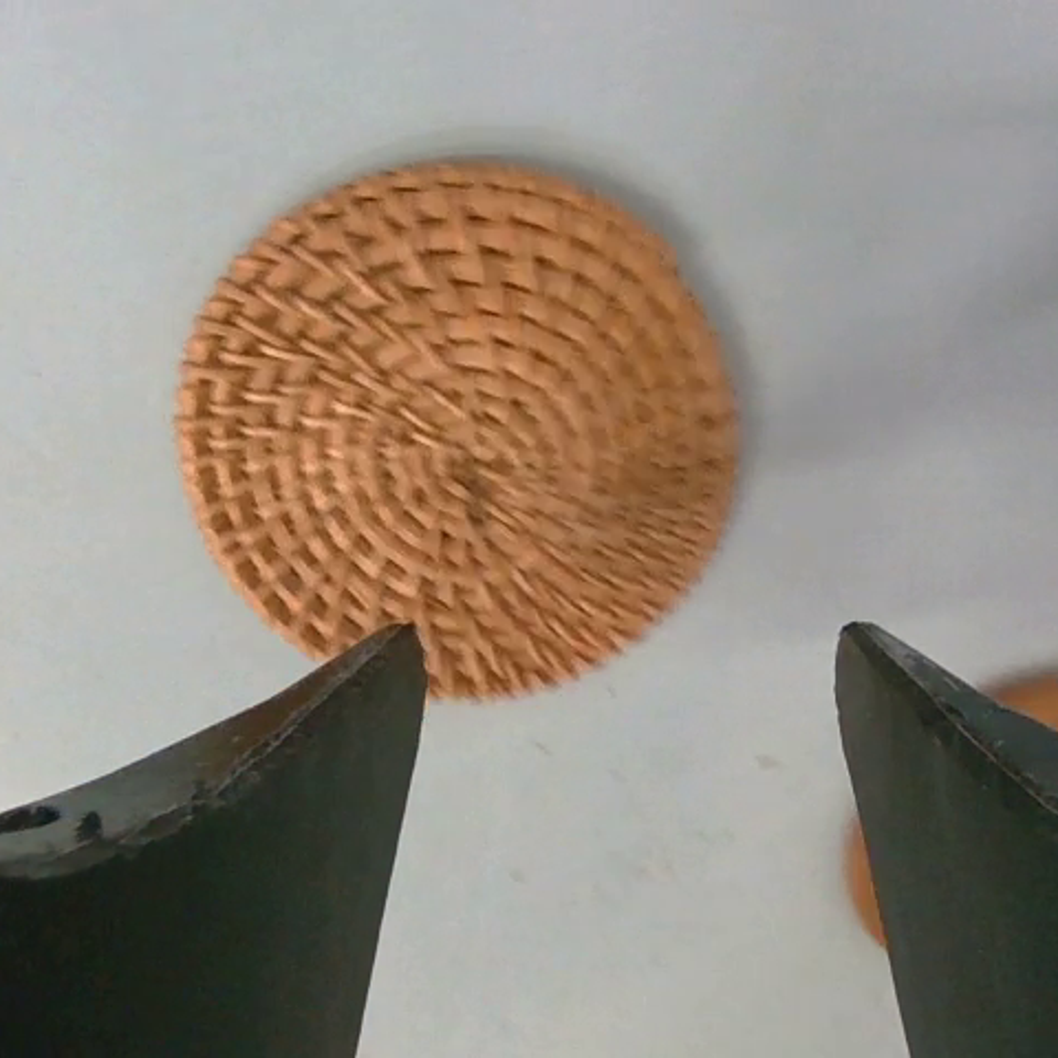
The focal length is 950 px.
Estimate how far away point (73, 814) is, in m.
0.074
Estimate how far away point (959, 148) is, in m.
0.168
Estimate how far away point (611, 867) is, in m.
0.222
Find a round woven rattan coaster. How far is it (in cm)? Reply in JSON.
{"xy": [457, 397], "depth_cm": 16.8}
